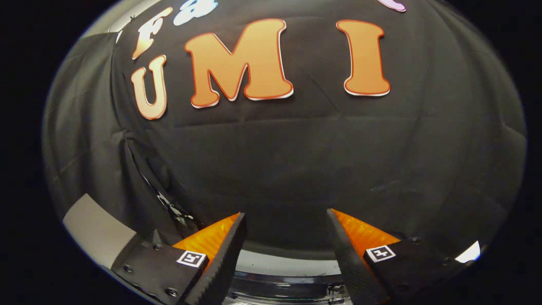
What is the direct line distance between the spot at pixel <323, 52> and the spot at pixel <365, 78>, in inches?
Around 6.6 inches.
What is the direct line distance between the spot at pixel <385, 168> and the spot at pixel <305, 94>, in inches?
Around 18.0 inches.
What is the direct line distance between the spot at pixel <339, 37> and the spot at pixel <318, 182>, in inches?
Around 24.8 inches.
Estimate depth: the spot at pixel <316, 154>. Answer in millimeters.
About 577 millimeters.
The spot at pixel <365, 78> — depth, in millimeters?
416 millimeters or so.
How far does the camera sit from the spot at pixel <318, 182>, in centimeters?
63.0 centimeters, roughly.
